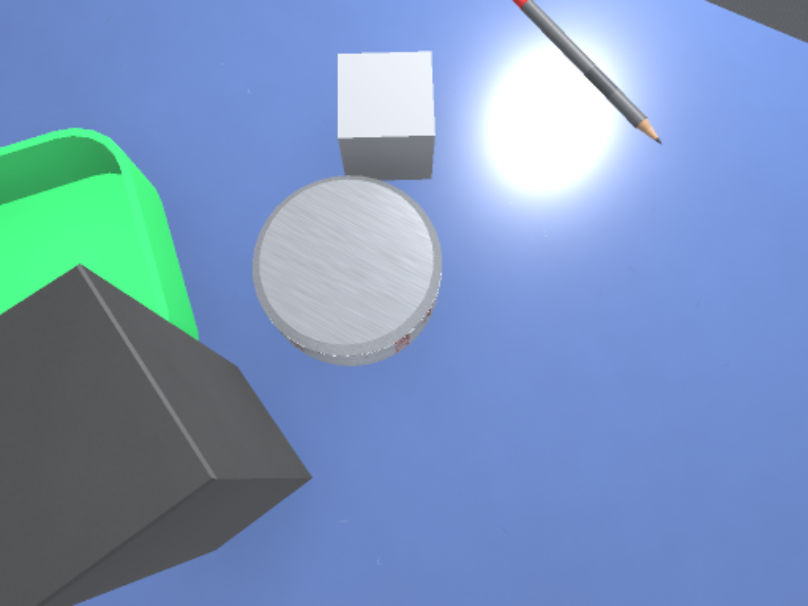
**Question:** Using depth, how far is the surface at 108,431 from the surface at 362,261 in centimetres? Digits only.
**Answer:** 15

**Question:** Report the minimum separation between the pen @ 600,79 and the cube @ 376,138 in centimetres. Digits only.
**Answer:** 8

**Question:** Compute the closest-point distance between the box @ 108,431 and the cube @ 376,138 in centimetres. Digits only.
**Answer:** 11

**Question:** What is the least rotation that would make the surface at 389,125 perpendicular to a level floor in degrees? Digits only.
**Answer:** 90

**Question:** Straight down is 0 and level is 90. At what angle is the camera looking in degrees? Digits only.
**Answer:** 15

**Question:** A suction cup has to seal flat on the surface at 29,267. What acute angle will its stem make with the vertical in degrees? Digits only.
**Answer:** 0

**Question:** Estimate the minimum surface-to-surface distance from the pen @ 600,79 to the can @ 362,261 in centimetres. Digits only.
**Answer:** 12

